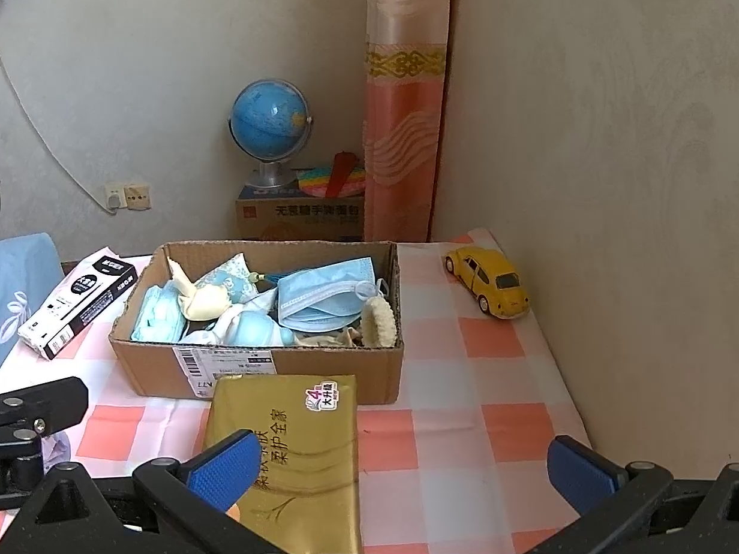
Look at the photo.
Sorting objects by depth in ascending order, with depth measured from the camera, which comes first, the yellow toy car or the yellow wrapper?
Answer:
the yellow wrapper
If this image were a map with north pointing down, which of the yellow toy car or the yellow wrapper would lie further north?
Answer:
the yellow wrapper
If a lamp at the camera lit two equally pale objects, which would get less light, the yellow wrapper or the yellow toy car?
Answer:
the yellow toy car
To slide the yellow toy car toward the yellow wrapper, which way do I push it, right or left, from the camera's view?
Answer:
left
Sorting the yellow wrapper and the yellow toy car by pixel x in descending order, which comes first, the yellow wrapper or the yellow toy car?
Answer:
the yellow toy car
